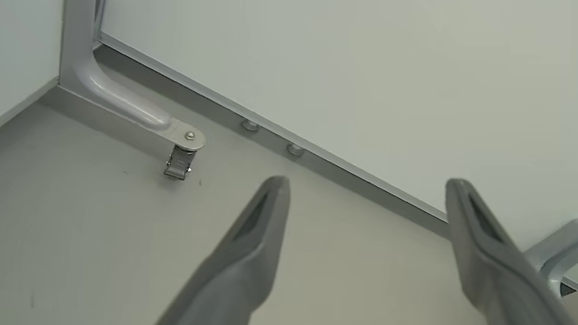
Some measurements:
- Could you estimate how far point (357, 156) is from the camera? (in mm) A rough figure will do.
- The camera is 728 mm from point (357, 156).
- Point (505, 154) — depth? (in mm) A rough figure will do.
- 649 mm or so.
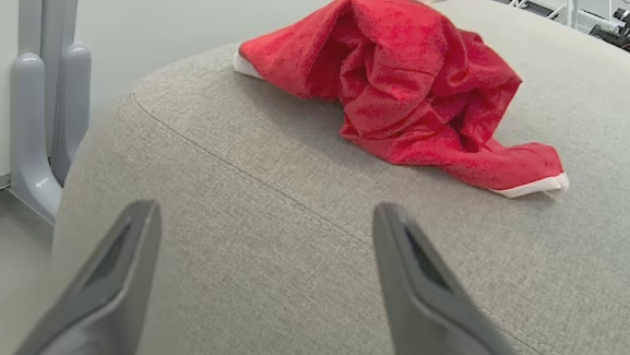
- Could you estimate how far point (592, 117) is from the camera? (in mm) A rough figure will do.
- The camera is 535 mm from point (592, 117).
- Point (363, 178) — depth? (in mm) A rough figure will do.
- 341 mm or so.
